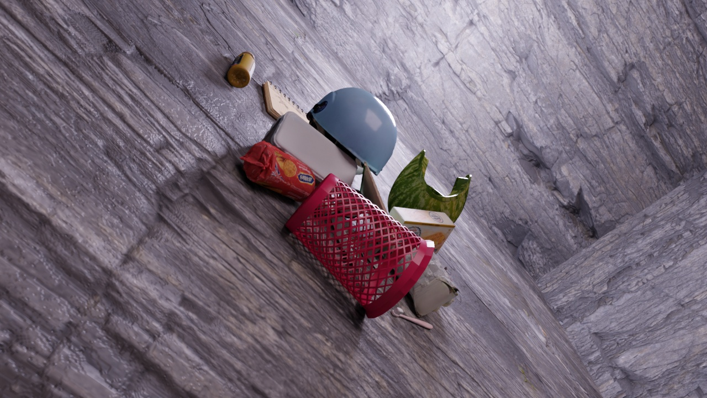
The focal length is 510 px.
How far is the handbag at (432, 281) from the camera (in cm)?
122.4
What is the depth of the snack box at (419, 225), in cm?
132.1
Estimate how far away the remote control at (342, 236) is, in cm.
108.8
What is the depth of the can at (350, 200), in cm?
118.9
